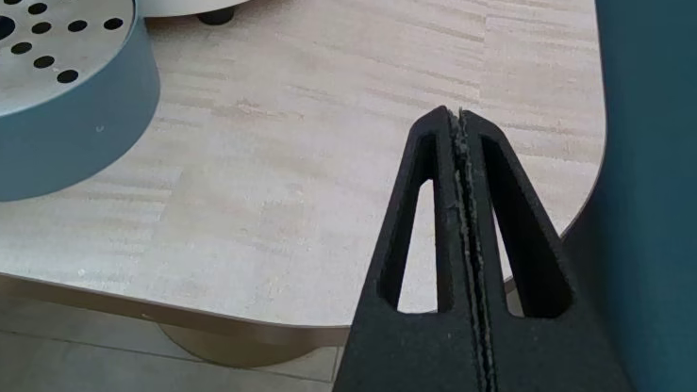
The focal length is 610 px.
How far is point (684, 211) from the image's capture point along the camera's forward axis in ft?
1.888

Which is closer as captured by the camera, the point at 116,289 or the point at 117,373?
the point at 116,289

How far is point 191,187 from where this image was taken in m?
0.275

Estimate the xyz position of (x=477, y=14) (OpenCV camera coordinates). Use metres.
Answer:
(0.075, -0.106, 0.345)

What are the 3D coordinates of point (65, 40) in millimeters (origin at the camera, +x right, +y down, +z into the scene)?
(-116, -65, 257)

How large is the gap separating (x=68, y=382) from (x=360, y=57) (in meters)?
0.872

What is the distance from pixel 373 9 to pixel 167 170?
0.490 feet

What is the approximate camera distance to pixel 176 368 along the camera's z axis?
997mm

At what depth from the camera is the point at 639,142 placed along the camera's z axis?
24.73 inches

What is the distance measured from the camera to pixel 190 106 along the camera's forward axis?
30.1cm

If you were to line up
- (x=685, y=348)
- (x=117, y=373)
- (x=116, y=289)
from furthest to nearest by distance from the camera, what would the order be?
1. (x=117, y=373)
2. (x=685, y=348)
3. (x=116, y=289)

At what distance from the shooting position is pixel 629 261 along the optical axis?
550 mm

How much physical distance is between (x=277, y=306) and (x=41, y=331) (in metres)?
0.940

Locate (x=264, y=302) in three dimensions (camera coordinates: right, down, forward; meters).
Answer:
(-0.032, 0.041, 0.243)

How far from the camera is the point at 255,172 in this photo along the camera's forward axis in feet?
0.916

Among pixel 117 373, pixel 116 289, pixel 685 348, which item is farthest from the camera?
pixel 117 373

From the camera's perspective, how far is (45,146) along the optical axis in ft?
0.813

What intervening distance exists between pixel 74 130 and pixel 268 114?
0.086m

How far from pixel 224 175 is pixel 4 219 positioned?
0.089 meters

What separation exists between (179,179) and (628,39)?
64.2cm

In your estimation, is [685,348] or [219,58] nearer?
[219,58]

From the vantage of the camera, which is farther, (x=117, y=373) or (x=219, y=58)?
(x=117, y=373)

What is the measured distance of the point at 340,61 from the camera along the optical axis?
1.052 ft
